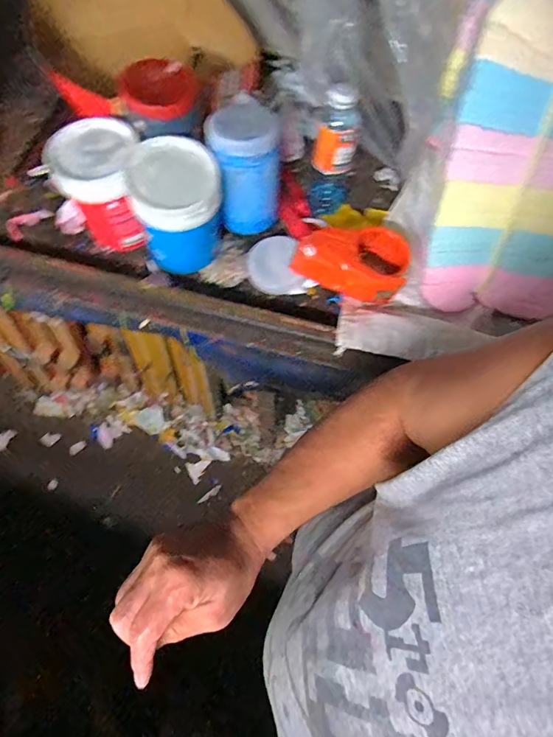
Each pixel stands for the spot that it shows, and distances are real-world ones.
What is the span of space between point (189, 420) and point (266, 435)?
0.896 ft

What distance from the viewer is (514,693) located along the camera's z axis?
0.664ft

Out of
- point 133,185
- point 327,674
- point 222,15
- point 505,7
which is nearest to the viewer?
point 327,674

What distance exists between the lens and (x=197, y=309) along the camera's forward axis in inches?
24.20

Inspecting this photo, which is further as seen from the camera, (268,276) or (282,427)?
(282,427)

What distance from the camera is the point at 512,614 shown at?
0.207 metres

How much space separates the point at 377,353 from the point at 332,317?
103mm

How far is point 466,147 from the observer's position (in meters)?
0.485

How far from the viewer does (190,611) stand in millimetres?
360

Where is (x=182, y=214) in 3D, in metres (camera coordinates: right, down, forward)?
(-0.120, -0.196, 0.551)

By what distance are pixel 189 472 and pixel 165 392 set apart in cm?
33.1

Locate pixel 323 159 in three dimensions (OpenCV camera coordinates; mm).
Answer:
(64, -287, 593)

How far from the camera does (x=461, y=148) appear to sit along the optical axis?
0.487 m

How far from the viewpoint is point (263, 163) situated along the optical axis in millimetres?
564

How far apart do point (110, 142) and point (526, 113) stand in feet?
1.595

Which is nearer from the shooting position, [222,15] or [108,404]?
[222,15]

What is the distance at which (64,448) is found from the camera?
1483 millimetres

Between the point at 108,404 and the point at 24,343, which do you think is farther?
the point at 108,404

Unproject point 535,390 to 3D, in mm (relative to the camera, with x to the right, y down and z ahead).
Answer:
(136, 12, 227)

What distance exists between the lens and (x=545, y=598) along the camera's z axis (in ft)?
0.648

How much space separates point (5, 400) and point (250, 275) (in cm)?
120.6

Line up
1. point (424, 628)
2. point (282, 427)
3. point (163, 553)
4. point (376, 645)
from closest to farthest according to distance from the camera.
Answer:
point (424, 628), point (376, 645), point (163, 553), point (282, 427)

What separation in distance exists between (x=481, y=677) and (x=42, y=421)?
154.4cm
